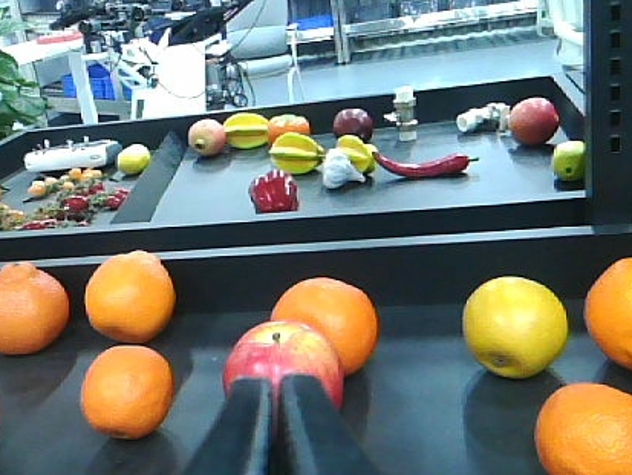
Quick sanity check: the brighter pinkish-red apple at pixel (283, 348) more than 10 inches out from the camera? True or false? True.
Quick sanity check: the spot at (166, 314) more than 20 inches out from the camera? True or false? True.
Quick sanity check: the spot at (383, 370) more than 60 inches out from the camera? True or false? False.
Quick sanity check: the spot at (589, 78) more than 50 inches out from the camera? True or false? False.
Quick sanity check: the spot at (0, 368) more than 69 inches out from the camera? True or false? False.
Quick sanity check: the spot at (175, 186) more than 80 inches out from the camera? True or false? False.
